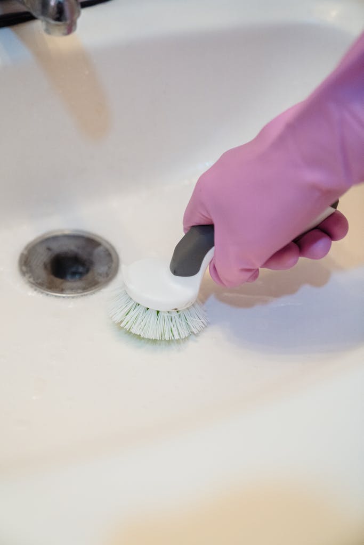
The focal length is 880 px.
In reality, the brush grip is 1.1 in wide.
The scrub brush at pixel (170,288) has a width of 2.3 in.
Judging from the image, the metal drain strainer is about 2.9 in long.
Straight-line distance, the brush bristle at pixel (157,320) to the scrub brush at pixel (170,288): 1.1 in.
